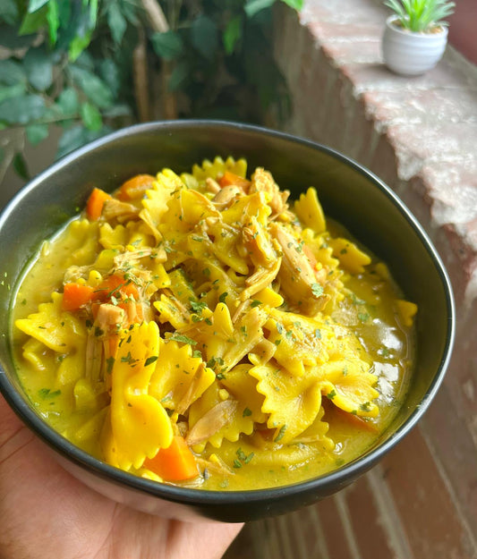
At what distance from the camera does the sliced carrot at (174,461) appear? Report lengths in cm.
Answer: 28.9cm
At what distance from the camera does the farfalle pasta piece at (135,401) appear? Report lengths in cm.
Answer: 28.9cm
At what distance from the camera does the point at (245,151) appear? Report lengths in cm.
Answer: 38.9cm
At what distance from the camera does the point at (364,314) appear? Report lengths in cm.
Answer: 34.3cm
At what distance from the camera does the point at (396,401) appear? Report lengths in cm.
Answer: 31.7cm
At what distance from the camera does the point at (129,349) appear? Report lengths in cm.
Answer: 29.7cm
